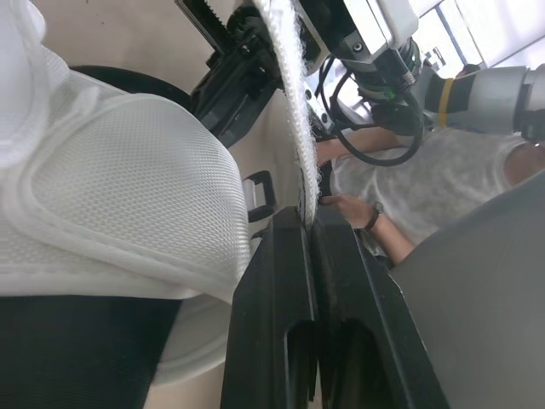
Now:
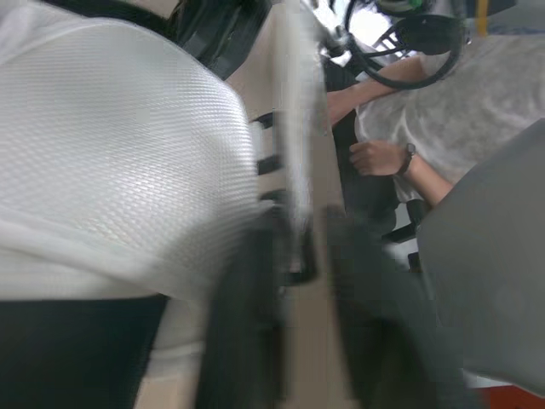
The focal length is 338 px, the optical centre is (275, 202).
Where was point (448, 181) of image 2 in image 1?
[410, 242]
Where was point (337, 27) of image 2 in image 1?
[323, 114]
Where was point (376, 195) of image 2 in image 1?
hidden
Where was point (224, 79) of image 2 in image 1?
[227, 147]
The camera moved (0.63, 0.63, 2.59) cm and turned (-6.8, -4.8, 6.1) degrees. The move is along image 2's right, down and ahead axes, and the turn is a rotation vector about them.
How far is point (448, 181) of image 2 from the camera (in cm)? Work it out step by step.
Match in image 1: (410, 242)
Lens distortion: small
Corrected for the turn = (410, 242) rotated by (6.8, 4.8, -6.1) degrees = (445, 186)
Parallax in y = 186 - 181 = 5 px, too small to triangulate
Estimated depth ≈ 73.3 cm
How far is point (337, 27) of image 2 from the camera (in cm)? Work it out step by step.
Match in image 1: (323, 114)
Lens distortion: small
Corrected for the turn = (323, 114) rotated by (6.8, 4.8, -6.1) degrees = (342, 61)
Parallax in y = 61 - 27 = 34 px
Pixels from centre = 61 - 202 = -141 px
Depth = (focal length × move down - pixels from centre × move ahead) / parallax = (338 × 0.63 - (-141) × 2.59) / 34 = (212.94 - (-365.19)) / 34 = 578.13 / 34 = 17.0 cm
